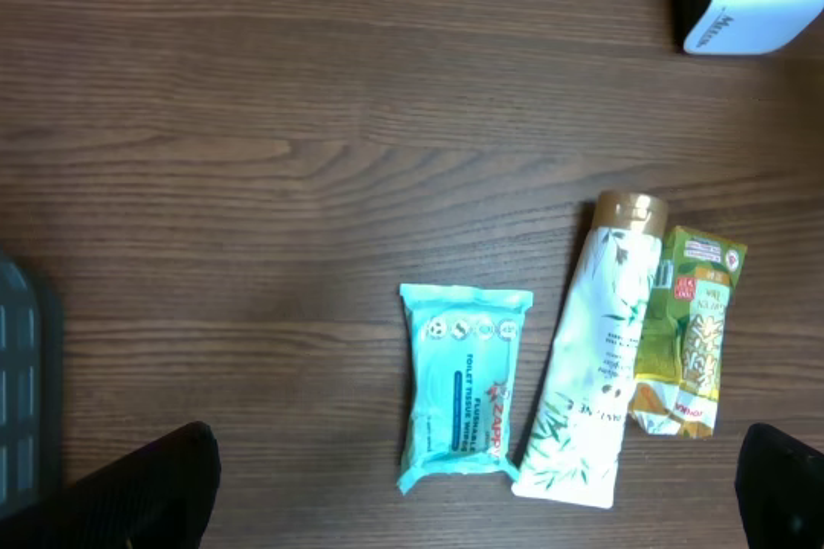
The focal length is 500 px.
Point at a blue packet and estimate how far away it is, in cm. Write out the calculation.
Location: (464, 321)
Edges: (464, 473), (466, 287)
Size in the image = sqrt((466 - 464)^2 + (473 - 287)^2) = 186 px
Real size ≈ 11.7 cm
Depth = focal length * real size / size in the image = 500 * 11.7 / 186 = 31.5 cm
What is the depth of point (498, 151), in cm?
35.6
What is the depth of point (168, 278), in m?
0.317
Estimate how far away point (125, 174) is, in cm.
31.8
